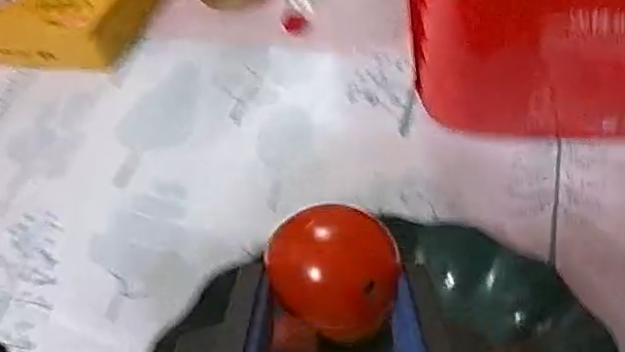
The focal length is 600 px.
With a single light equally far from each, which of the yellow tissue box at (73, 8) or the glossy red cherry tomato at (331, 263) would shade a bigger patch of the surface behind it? the yellow tissue box
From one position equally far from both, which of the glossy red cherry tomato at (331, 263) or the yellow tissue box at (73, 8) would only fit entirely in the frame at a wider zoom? the yellow tissue box
